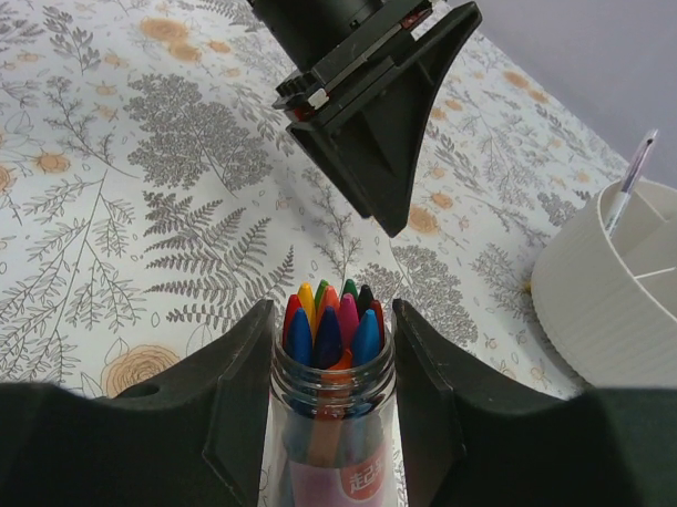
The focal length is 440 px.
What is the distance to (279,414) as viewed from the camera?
0.13 metres

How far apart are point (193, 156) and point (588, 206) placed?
0.29m

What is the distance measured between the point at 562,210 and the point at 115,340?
408mm

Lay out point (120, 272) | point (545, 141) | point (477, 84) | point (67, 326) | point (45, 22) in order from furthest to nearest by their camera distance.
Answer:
point (477, 84) → point (545, 141) → point (45, 22) → point (120, 272) → point (67, 326)

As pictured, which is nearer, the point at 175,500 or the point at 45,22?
the point at 175,500

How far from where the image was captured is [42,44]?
37.1cm

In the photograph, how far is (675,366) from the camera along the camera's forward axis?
0.24 meters

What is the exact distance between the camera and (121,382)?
0.23m

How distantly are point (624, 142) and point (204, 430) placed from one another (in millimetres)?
657

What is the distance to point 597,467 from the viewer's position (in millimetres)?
32

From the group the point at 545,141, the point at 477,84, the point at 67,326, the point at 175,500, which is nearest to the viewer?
the point at 175,500

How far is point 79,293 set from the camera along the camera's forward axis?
0.814ft

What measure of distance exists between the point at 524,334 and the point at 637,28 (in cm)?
44.5

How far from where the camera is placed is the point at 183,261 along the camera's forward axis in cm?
27.9

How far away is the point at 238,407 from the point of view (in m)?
0.08

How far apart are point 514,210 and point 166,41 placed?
1.231ft

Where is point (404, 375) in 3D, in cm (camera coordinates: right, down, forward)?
(1.5, 2.8, 9.8)

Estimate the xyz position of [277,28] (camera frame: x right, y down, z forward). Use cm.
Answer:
(-3.0, -11.2, 21.6)

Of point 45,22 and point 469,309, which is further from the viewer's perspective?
point 45,22

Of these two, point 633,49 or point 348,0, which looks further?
point 633,49

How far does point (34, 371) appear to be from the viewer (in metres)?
0.22

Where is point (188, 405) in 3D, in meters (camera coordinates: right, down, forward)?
(-0.021, 0.022, 0.061)

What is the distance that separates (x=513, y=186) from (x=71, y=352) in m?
0.40
